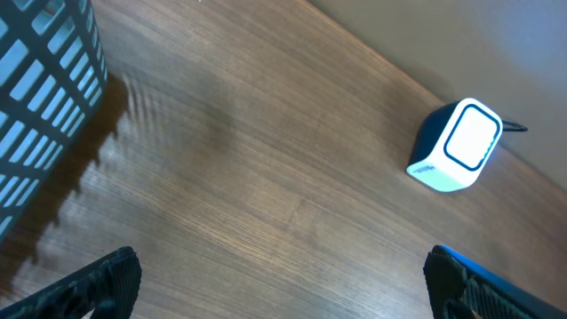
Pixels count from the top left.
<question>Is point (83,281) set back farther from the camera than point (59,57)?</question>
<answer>Nope</answer>
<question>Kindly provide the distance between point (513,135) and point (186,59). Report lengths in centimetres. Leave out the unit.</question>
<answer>56.2</answer>
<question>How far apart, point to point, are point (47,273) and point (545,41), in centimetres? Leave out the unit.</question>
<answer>62.8</answer>
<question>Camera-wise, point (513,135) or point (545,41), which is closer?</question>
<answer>point (545,41)</answer>
